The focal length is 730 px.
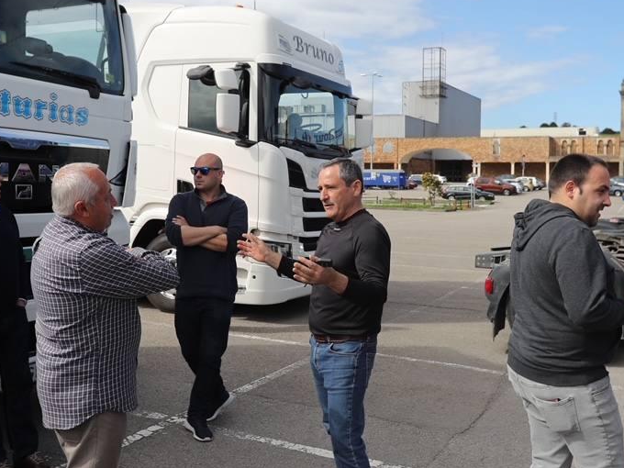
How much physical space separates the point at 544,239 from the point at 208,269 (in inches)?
96.2

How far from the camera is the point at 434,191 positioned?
1695 inches

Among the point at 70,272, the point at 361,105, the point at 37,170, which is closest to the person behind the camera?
the point at 70,272

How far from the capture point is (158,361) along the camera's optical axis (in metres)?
6.80

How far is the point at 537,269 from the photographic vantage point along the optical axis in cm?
300

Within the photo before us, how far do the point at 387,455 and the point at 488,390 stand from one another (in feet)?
6.21

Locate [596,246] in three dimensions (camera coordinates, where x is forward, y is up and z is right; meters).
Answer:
(2.92, -0.04, 1.08)

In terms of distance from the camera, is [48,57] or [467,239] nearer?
[48,57]

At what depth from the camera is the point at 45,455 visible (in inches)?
174

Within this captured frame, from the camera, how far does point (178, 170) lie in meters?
8.27

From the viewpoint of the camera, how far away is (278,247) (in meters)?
8.03

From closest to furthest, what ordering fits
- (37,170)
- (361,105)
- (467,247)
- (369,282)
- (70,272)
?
(70,272)
(369,282)
(37,170)
(361,105)
(467,247)

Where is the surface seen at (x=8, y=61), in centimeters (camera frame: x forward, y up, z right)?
(426, 106, -185)

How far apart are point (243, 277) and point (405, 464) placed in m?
3.96

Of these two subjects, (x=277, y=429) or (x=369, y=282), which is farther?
(x=277, y=429)

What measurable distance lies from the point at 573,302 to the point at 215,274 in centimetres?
254

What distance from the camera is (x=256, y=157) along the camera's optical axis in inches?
318

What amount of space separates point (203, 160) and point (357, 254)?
203 cm

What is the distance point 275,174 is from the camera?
8088mm

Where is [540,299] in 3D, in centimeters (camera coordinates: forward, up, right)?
(301, -26, 90)

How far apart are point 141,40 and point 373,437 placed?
574cm

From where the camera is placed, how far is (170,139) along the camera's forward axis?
830 cm

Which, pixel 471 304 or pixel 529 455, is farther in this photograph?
pixel 471 304
